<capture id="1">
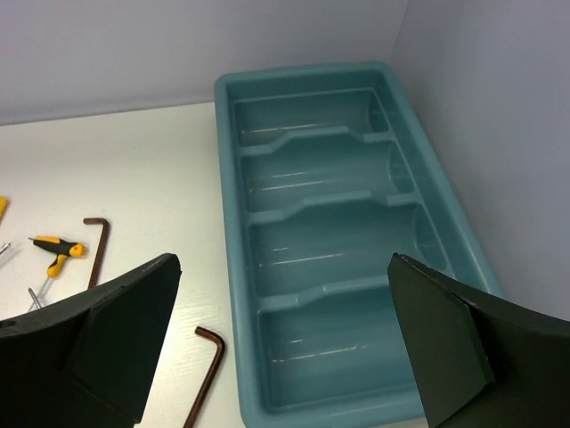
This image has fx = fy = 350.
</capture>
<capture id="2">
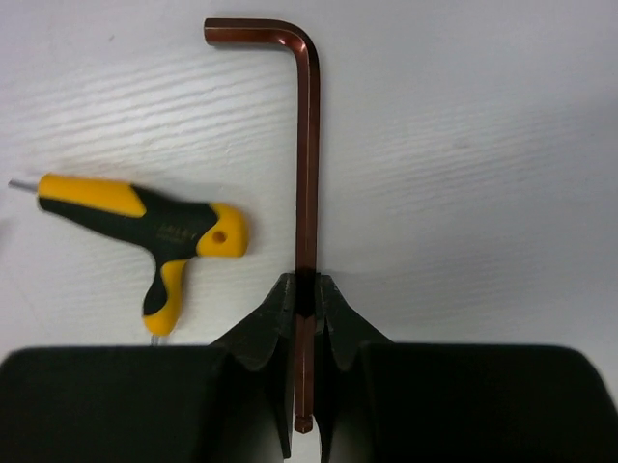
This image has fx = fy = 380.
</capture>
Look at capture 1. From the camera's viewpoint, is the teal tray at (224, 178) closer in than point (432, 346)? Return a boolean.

false

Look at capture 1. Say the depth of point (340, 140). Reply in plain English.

It's 54.3 cm away.

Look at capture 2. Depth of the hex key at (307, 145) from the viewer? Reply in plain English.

Somewhere near 13.6 cm.

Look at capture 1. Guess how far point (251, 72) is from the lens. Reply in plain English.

It's 57.6 cm away.

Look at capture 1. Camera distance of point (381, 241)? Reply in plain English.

Close to 50.8 cm.

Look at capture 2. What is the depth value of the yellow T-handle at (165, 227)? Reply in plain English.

It's roughly 13.4 cm from the lens.

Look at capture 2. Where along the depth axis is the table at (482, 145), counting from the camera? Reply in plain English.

Roughly 13.9 cm from the viewpoint.

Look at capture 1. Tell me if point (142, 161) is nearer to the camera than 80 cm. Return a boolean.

true

